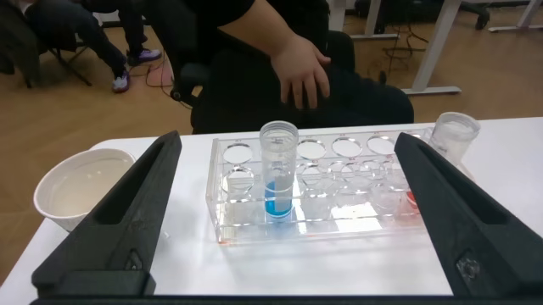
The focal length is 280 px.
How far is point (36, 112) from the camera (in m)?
1.714
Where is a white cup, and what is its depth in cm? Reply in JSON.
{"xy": [81, 191], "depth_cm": 23.8}
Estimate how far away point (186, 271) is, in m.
0.254
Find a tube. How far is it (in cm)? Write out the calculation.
Position in the image: (278, 174)
Endpoints: (262, 169), (294, 169)
Apparent size = 294 - 262 = 32 px
Actual size ≈ 2.7 cm
Distance = focal length · actual size / apparent size = 280 · 2.7 / 32 = 23.6 cm
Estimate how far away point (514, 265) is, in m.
0.072
